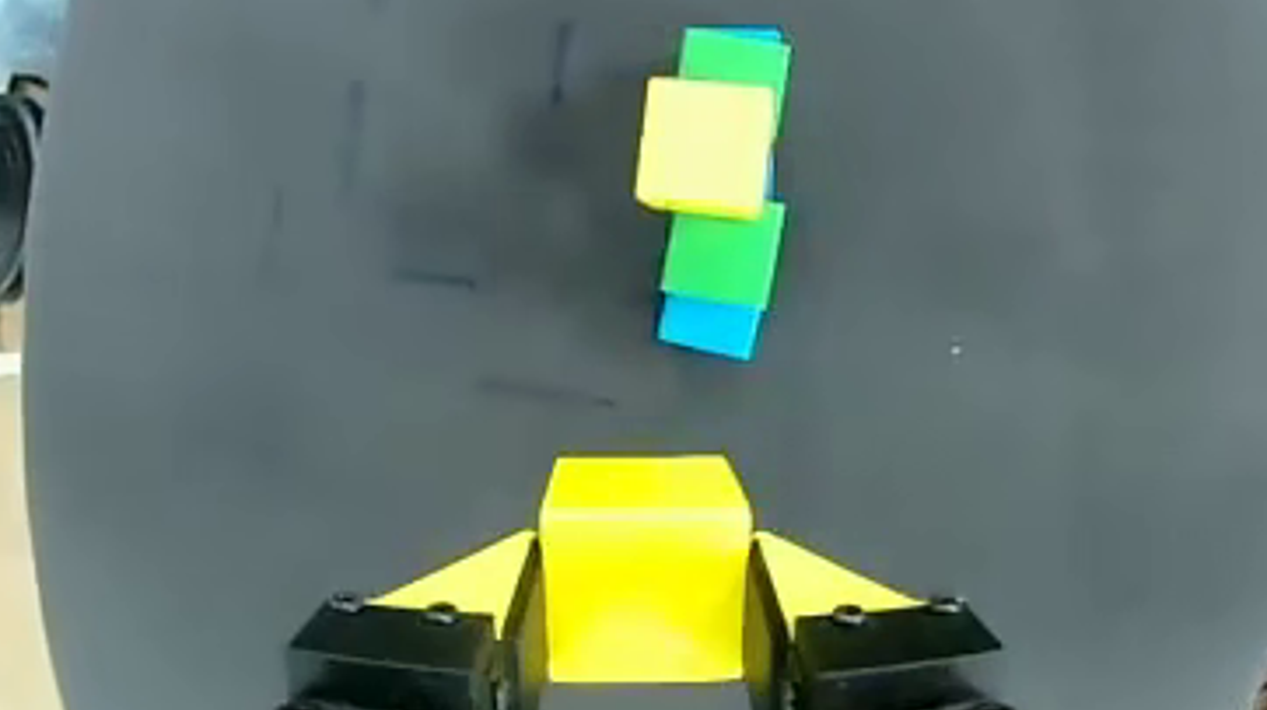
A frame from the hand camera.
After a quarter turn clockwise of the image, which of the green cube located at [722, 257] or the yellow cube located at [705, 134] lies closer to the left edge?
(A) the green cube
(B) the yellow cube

(A) the green cube

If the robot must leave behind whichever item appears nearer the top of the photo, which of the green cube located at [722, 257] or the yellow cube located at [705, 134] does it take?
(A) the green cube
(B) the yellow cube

(A) the green cube

